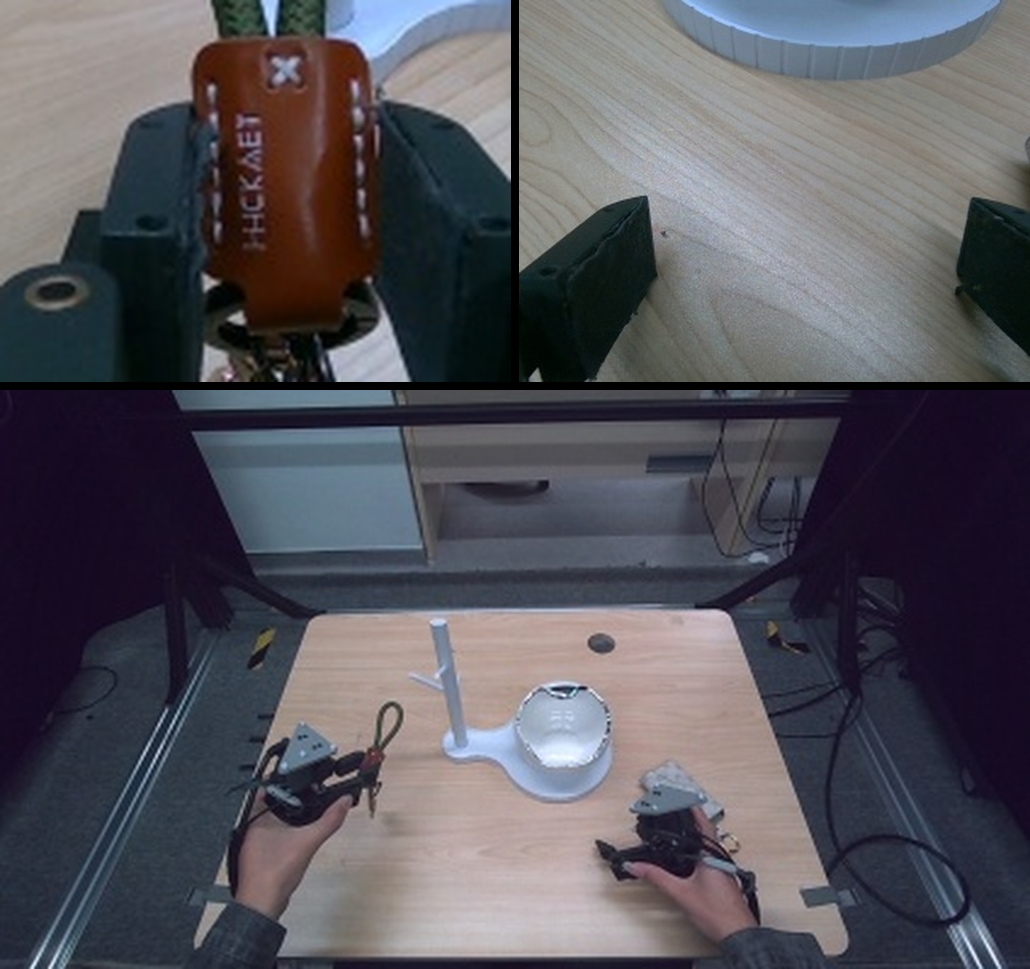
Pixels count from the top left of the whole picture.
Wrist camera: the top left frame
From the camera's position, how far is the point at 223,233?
96 mm

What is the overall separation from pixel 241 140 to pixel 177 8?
20.9 centimetres

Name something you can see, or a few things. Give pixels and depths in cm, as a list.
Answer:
- key fob [284, 184]: 9.5 cm

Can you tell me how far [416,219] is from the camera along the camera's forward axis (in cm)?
9.0

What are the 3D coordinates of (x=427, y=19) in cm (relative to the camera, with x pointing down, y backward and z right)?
(-6.1, -27.4, 6.0)

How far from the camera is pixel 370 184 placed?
0.100 m

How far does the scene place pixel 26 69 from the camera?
27.6cm

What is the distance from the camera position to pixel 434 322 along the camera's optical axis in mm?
85

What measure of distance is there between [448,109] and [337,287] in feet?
0.614

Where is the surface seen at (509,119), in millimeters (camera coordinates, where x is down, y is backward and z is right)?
(-25, -269, 86)

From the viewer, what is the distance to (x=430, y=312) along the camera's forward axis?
0.285 ft

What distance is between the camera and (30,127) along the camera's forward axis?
10.36 inches

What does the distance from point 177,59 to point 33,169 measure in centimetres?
6.6

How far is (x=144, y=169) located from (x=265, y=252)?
19 mm

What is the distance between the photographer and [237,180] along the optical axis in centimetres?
9.6
